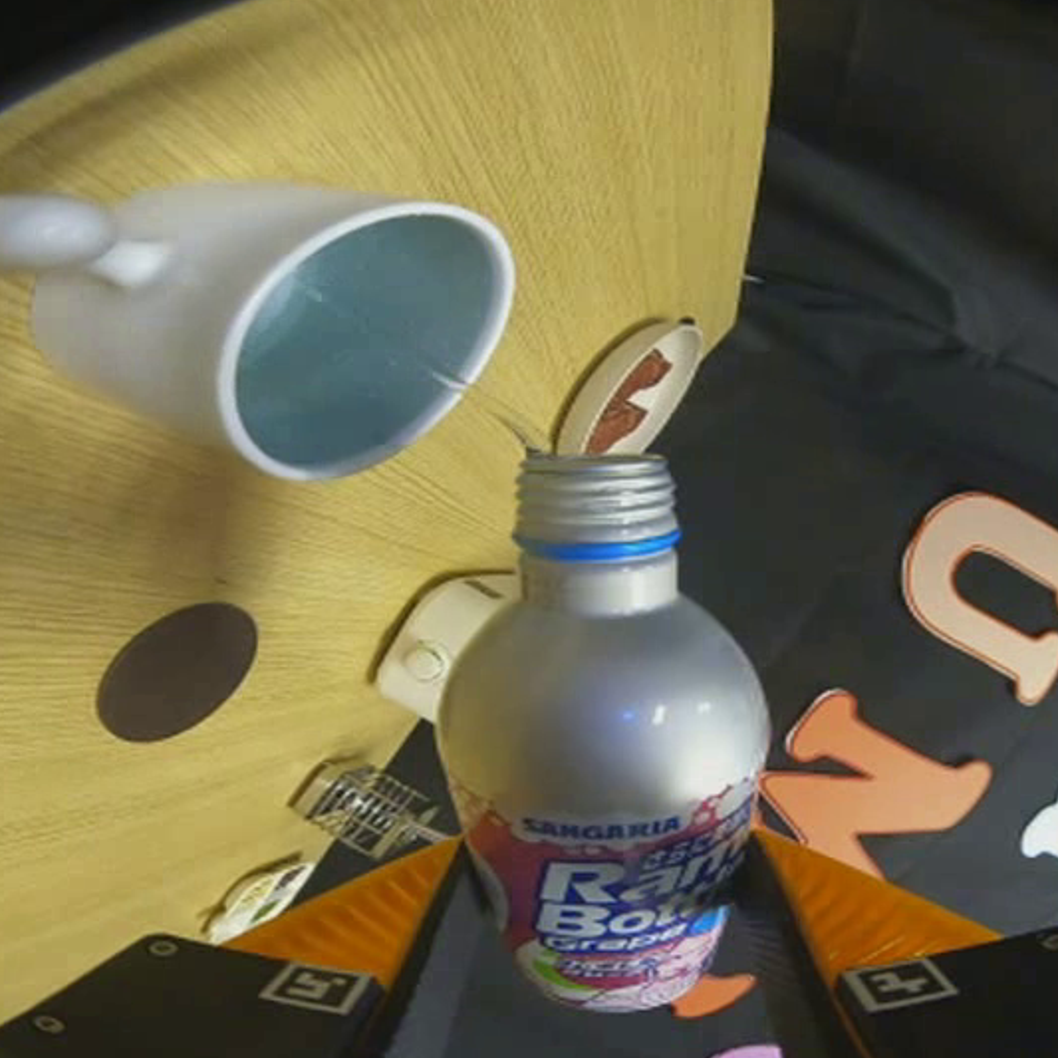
Would you mind estimating how wide the silver aluminium bottle is, in inches? 2.4 inches
